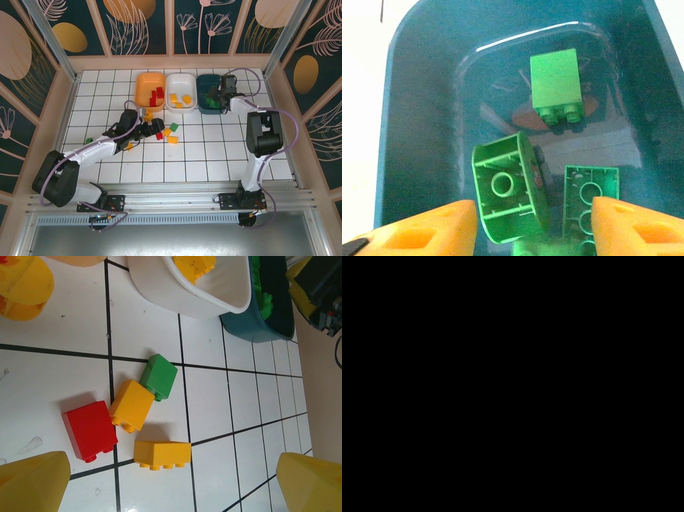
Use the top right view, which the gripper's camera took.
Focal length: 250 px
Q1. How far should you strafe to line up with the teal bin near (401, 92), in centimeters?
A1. left by 8.6 cm

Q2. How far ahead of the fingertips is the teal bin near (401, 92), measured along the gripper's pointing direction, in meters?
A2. about 0.088 m

